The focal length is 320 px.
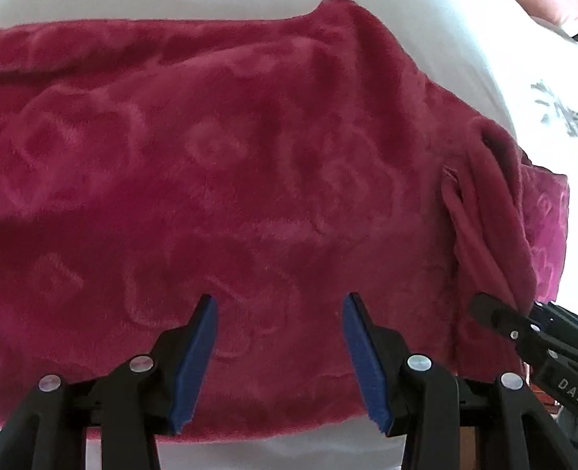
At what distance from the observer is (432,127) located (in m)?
0.219

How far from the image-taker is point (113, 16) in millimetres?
149

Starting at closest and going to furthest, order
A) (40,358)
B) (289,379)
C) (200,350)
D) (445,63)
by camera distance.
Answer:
(200,350) → (40,358) → (289,379) → (445,63)

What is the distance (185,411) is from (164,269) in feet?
0.292

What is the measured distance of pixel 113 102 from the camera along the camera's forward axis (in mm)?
136

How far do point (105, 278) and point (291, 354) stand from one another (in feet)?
0.350

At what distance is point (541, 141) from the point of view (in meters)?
0.410

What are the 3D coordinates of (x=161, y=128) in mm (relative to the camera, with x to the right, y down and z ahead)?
(-63, -53, 146)

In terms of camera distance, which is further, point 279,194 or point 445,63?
point 445,63

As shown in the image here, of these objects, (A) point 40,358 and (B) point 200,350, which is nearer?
(B) point 200,350

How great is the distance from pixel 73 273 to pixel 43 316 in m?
0.029

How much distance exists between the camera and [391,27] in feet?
0.842

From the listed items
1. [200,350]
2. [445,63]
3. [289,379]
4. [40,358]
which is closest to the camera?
[200,350]

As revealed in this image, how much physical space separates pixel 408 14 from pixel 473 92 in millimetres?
121

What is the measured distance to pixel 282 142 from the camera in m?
0.174

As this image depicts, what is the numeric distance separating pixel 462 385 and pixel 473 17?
1.685ft

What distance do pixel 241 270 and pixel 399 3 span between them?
0.317m

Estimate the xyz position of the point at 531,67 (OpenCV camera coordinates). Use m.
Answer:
(0.482, -0.321, 0.441)

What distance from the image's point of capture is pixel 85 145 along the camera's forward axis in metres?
0.129

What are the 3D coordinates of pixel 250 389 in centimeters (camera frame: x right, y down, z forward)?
(-2.1, 8.6, 16.6)

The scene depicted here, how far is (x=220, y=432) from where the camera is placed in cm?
15.3

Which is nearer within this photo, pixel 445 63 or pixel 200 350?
pixel 200 350

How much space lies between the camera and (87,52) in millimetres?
132
